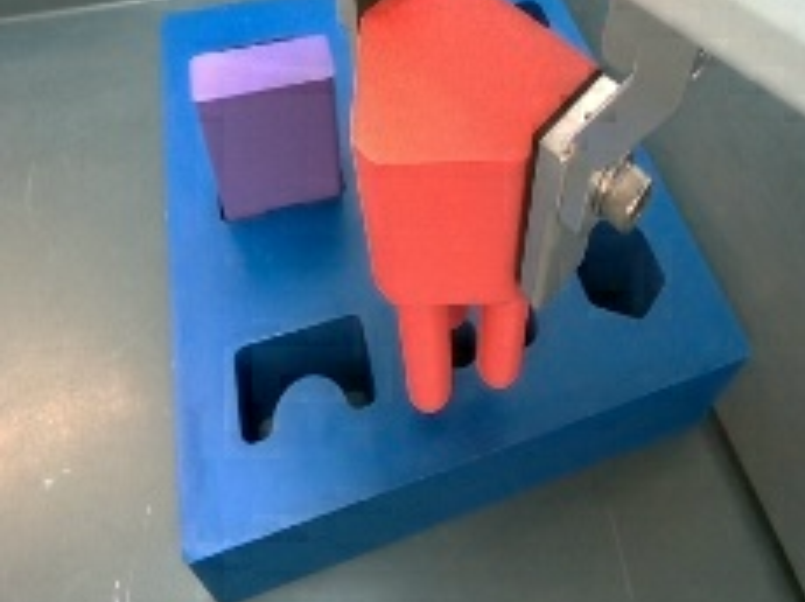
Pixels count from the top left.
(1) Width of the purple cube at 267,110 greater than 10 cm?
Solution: No.
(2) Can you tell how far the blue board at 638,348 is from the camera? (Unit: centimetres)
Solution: Approx. 22.7 cm.
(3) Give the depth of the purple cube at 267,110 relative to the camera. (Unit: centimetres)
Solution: Approx. 21.0 cm.
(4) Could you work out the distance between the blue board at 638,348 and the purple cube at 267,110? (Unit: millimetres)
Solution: Approx. 166 mm.
